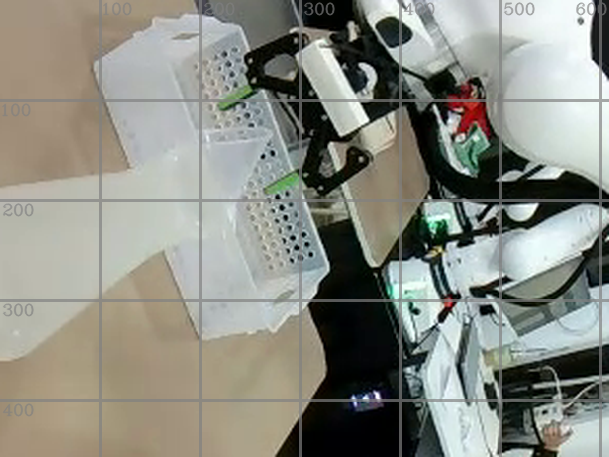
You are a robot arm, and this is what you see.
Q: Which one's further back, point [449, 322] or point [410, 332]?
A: point [449, 322]
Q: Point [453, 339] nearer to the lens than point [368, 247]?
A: No
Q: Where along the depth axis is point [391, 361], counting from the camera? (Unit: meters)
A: 1.9
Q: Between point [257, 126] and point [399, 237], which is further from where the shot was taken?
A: point [399, 237]
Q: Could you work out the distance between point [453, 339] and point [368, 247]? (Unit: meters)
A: 0.6
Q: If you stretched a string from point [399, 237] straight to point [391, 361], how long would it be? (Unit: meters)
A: 0.4
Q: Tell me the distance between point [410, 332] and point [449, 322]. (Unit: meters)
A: 0.4
